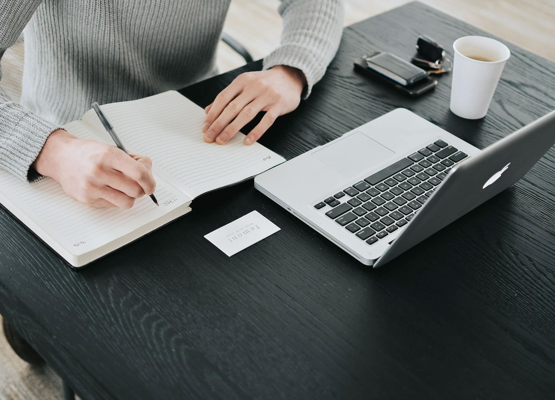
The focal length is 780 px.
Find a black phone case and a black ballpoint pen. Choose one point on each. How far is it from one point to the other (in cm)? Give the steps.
Black phone case: pixel (404, 89), depth: about 112.7 cm
Black ballpoint pen: pixel (115, 136), depth: about 92.0 cm
Offset in the image plane: about 38.5 cm
Depth offset = 112.7 - 92.0 = 20.7 cm
Straight-line distance = sqrt(offset in the image plane^2 + depth offset^2) = sqrt(38.5^2 + 20.7^2) = 43.7 cm
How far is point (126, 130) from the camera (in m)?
0.997
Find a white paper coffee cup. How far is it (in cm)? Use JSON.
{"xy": [476, 74], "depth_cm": 103.8}
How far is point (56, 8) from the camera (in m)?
1.127
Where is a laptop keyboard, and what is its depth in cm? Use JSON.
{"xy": [392, 193], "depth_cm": 92.4}
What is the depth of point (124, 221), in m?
0.876
